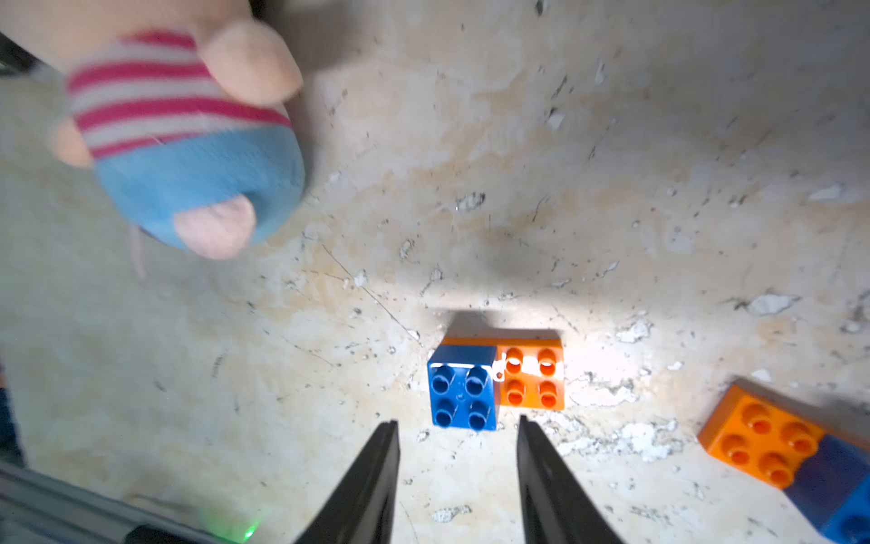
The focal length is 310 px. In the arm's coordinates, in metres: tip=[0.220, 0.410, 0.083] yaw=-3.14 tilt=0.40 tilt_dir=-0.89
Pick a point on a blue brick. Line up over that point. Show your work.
Blue brick: at (463, 390)
Going straight down, the gripper lands at: (471, 373)
Gap right in the image ≈ -0.004 m
Gap up in the image ≈ -0.008 m
Image right, in the arm's axes = (cos(yaw), sin(yaw)) = (cos(-3.14), sin(-3.14)) = (-1.000, -0.002)
Image up, in the arm's axes = (-sin(yaw), cos(yaw)) = (0.002, -1.000)
Move = gap right × image right + gap up × image up = -0.004 × (-1.000, -0.002) + (-0.008) × (0.002, -1.000) = (0.004, 0.008) m
Goal = tip + move = (0.220, 0.410) + (0.004, 0.008) = (0.224, 0.418) m
Distance to move = √(0.004² + 0.008²) = 0.009 m
Already lined up (within 0.02 m)? 0.009 < 0.02, so yes
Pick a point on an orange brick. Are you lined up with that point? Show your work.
Orange brick: at (759, 439)
Going straight down, the gripper lands at: (471, 373)
Gap right in the image ≈ 0.122 m
Gap up in the image ≈ -0.024 m
Image right, in the arm's axes = (cos(yaw), sin(yaw)) = (cos(-3.14), sin(-3.14)) = (-1.000, -0.002)
Image up, in the arm's axes = (-sin(yaw), cos(yaw)) = (0.002, -1.000)
Move = gap right × image right + gap up × image up = 0.122 × (-1.000, -0.002) + (-0.024) × (0.002, -1.000) = (-0.122, 0.024) m
Goal = tip + move = (0.220, 0.410) + (-0.122, 0.024) = (0.098, 0.434) m
Distance to move = √((-0.122)² + 0.024²) = 0.124 m
Lined up (within 0.02 m)? 0.124 ≥ 0.02, so no
